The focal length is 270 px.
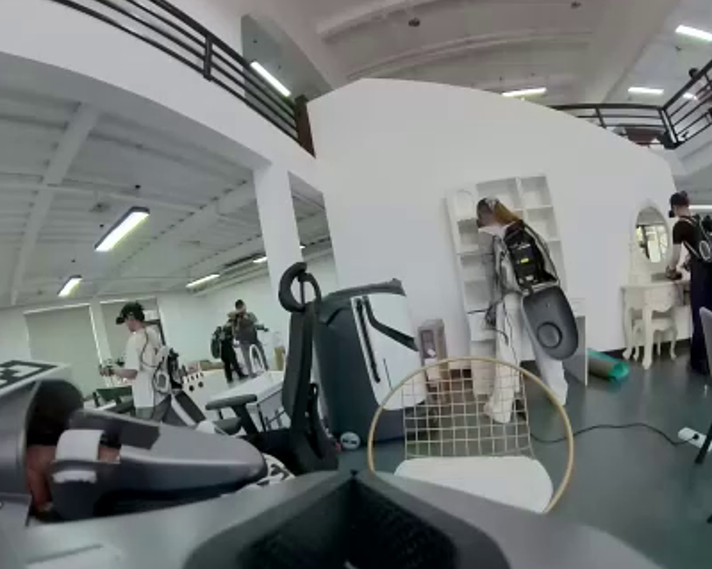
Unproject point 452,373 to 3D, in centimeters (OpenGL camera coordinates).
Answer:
(99.6, -88.6, -255.3)

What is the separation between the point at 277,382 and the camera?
70.50 inches

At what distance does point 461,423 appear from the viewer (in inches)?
66.78

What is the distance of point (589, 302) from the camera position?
6.782 ft

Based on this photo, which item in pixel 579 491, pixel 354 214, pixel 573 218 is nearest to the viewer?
pixel 579 491

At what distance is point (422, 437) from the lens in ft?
5.170

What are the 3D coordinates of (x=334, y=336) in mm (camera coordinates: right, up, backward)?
(-132, -315, -1629)

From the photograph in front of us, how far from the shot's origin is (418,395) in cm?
163.1

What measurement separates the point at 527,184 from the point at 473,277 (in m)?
1.033

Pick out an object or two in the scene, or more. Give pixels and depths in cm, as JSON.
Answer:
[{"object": "chair", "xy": [473, 425], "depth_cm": 161.7}]

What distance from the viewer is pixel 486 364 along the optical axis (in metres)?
1.968

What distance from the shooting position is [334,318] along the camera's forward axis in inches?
64.43

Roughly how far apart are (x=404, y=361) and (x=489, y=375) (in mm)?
894

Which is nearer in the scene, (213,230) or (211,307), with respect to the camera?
(213,230)

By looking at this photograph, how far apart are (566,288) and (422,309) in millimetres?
1409

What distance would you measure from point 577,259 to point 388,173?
205.9 centimetres

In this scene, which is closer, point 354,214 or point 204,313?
point 354,214

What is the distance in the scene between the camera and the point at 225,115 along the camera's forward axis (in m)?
1.922
